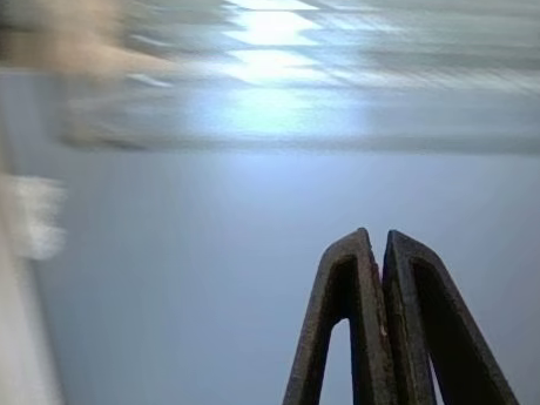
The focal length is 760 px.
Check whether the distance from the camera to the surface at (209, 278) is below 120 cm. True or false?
true
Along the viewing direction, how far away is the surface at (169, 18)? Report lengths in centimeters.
Its depth is about 63.9 cm.
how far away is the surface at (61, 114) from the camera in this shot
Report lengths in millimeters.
Close to 622 mm.
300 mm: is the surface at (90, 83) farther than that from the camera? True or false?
true
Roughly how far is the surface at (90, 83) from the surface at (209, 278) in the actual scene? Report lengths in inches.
Approximately 8.9 in.
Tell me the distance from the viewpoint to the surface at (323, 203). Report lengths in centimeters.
About 69.6 cm.
